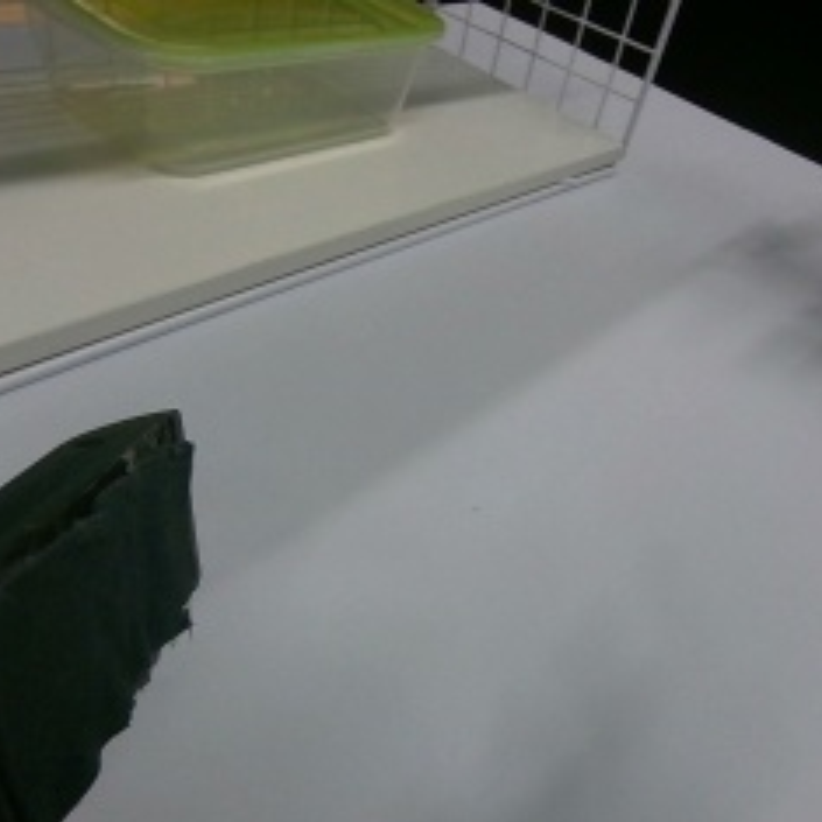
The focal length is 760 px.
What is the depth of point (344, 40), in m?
0.285
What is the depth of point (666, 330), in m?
0.311
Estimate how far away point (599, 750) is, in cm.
16.8
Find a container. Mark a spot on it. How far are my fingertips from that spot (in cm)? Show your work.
Where the fingertips would meet: pixel (551, 470), depth: about 11.4 cm
Container: pixel (222, 82), depth: about 26.5 cm
Forward = object depth - fingertip depth = 26.5 - 11.4 = 15.1 cm
Right of the fingertips: about -10.2 cm
Down from the fingertips: about -12.6 cm
Straight-line distance = sqrt(forward^2 + right^2 + down^2) = sqrt(15.1^2 + (-10.2)^2 + (-12.6)^2) = 22.2 cm
